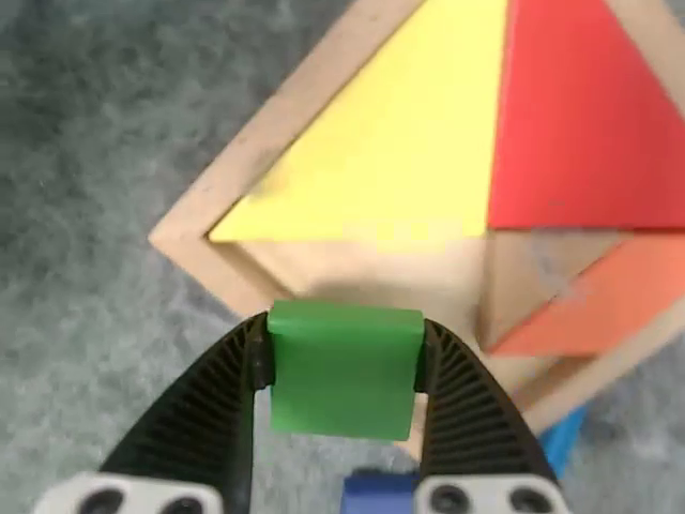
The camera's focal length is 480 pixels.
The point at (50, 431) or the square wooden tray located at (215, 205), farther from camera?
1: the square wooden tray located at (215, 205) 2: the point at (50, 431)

2

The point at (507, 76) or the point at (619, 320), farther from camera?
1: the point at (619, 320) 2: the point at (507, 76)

1

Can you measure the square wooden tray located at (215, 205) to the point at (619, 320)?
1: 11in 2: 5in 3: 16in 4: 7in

2

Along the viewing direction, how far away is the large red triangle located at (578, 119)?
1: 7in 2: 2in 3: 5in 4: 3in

3

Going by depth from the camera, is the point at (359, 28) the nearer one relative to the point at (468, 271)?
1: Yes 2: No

1

